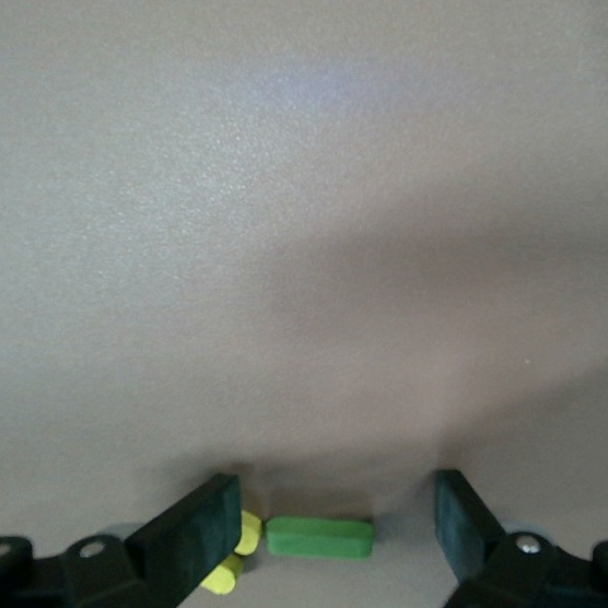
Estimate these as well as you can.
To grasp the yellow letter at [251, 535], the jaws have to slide left.
